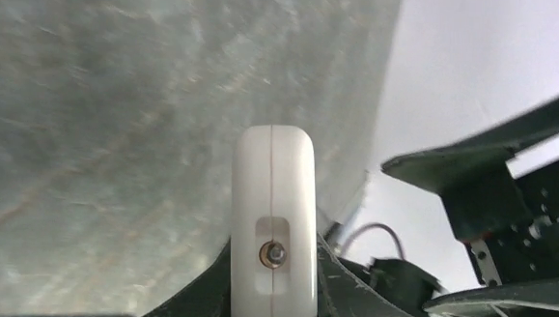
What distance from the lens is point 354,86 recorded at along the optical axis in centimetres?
51.6

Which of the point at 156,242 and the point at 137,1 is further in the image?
the point at 156,242

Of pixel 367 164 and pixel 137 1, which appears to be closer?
pixel 137 1

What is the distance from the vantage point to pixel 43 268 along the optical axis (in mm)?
148

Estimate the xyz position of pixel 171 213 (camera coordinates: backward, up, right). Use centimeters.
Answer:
(-21.5, -2.8, -5.6)

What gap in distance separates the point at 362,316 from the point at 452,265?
2.621ft

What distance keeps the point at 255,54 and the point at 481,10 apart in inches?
21.13

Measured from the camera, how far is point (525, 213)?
261mm

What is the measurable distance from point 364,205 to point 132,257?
0.679 metres

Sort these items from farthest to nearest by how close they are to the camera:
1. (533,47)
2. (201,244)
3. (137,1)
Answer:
1. (533,47)
2. (201,244)
3. (137,1)

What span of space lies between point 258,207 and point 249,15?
178mm

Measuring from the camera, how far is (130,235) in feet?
0.622

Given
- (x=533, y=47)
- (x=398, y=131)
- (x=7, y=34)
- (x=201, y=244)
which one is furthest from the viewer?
(x=398, y=131)

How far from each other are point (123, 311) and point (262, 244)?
146 millimetres

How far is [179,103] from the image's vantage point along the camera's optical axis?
0.199 metres

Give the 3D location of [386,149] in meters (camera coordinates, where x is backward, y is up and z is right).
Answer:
(-0.765, 0.016, 0.196)

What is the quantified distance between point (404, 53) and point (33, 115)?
662 mm

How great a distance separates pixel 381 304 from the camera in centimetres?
8.2

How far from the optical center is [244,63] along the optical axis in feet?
0.811

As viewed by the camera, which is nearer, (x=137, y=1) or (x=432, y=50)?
(x=137, y=1)

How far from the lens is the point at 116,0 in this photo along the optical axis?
151mm

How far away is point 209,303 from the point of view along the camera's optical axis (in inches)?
3.33

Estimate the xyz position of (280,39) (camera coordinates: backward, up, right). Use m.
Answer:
(-0.283, 0.079, 0.001)
